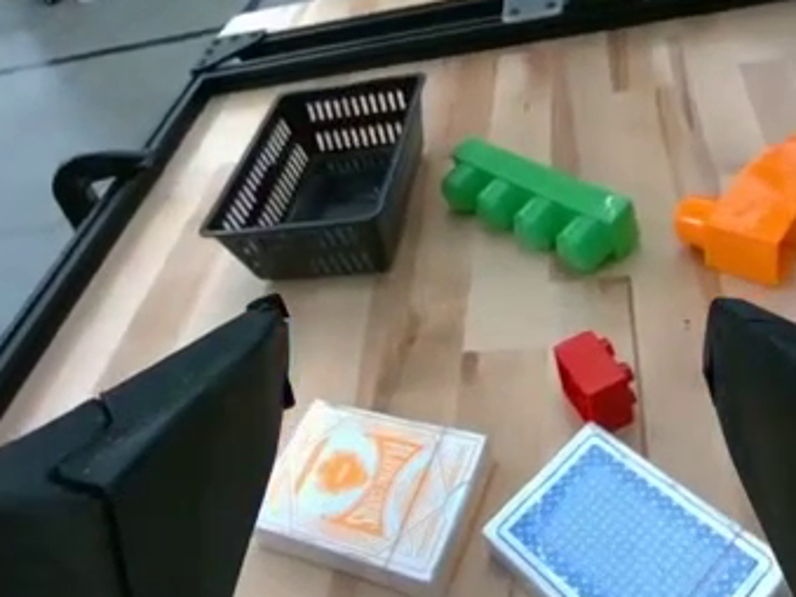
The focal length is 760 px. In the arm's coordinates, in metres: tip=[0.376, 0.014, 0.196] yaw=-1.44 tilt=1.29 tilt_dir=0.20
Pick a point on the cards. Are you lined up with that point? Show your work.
Cards: pixel (630, 520)
Going straight down, the gripper lands: below the image
Offset right in the image: about 0.014 m
Offset up in the image: about 0.078 m
Image right, in the arm's axes = (cos(yaw), sin(yaw)) = (cos(-1.44), sin(-1.44)) = (0.130, -0.991)
Image up, in the arm's axes = (-sin(yaw), cos(yaw)) = (0.991, 0.130)
Move = offset right * image right + offset up * image up = 0.014 * (0.130, -0.991) + 0.078 * (0.991, 0.130) = (0.079, -0.004) m
Target = tip + move = (0.376, 0.014) + (0.079, -0.004) = (0.455, 0.010) m
Length of the move = sqrt(0.079^2 + (-0.004)^2) = 0.079 m
Lined up (within 0.02 m)? 0.079 >= 0.02, so no
